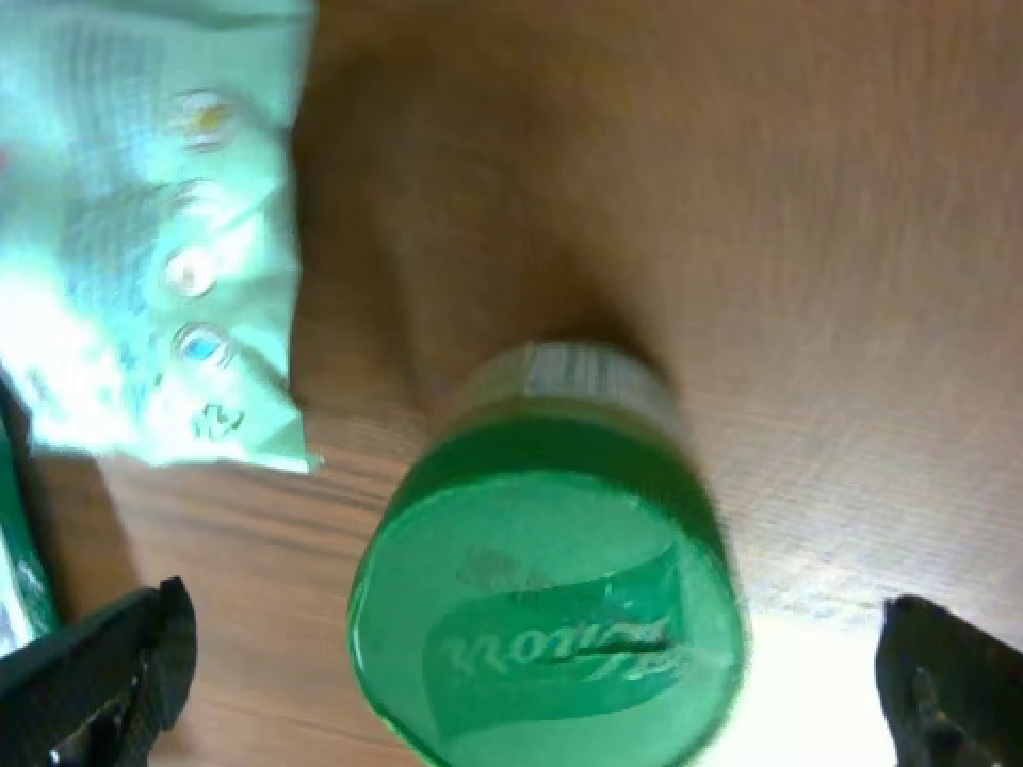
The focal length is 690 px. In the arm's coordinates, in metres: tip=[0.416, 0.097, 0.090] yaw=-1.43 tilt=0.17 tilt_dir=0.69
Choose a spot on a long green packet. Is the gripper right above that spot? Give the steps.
Long green packet: pixel (114, 105)
Spot straight below the gripper: (526, 571)
Gap right in the image ≈ -0.085 m
Gap up in the image ≈ 0.075 m
Image right, in the arm's axes = (cos(yaw), sin(yaw)) = (cos(-1.43), sin(-1.43)) = (0.140, -0.990)
Image up, in the arm's axes = (-sin(yaw), cos(yaw)) = (0.990, 0.140)
Move = gap right · image right + gap up · image up = -0.085 · (0.140, -0.990) + 0.075 · (0.990, 0.140) = (0.062, 0.095) m
New position = tip + move = (0.416, 0.097) + (0.062, 0.095) = (0.478, 0.192) m
Length of the move = √(0.062² + 0.095²) = 0.113 m
Lined up (within 0.02 m)? 0.113 ≥ 0.02, so no
